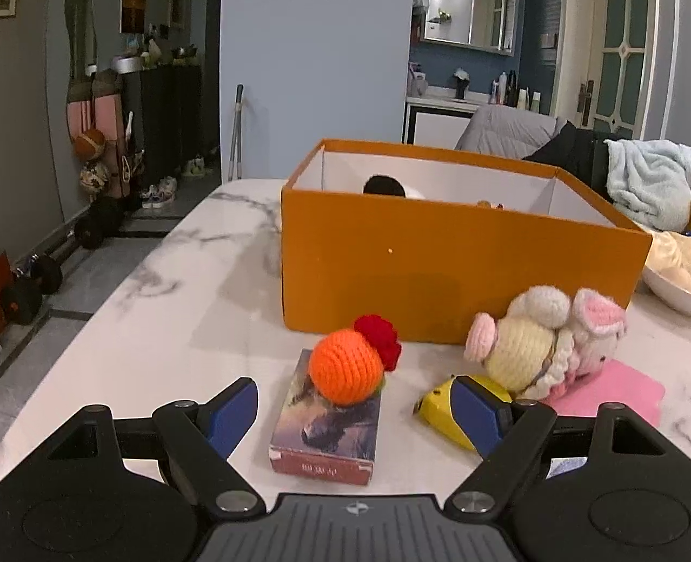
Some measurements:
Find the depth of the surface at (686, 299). 30.3 cm
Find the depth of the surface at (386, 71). 152.4 cm
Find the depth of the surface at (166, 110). 248.2 cm
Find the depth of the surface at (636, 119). 100.2 cm
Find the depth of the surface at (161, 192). 239.7 cm
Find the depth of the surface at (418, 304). 27.0 cm
